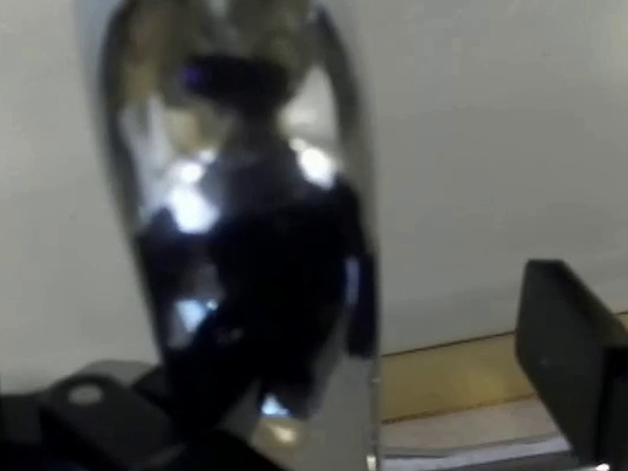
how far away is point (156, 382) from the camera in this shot approx. 125 mm
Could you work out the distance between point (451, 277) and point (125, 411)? approx. 315 mm
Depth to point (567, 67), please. approx. 499 mm
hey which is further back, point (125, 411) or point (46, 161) point (46, 161)
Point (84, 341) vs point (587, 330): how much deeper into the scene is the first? approx. 256 mm
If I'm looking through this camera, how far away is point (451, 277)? approx. 415 mm
